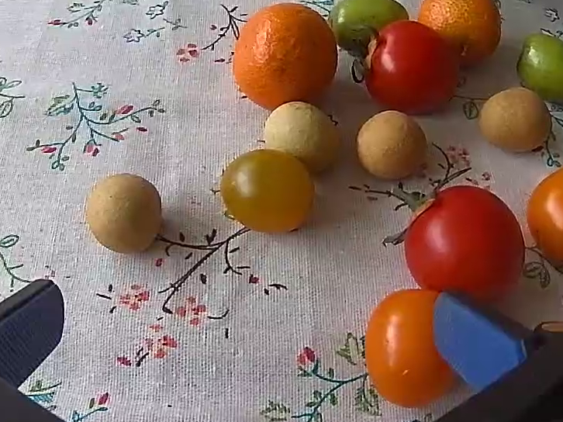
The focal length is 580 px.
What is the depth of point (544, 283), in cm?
17.9
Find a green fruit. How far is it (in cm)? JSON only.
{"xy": [366, 19], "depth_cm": 23.0}
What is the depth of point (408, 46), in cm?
20.8
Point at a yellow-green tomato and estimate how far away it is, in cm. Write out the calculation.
Location: (266, 189)
Opposite edges: (219, 191), (315, 191)
Size in pixels = 315 − 219 = 96 px
Physical size ≈ 3.1 cm
Depth = focal length × physical size ÷ size in pixels = 580 × 3.1 ÷ 96 = 18.7 cm
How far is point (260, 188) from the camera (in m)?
0.18
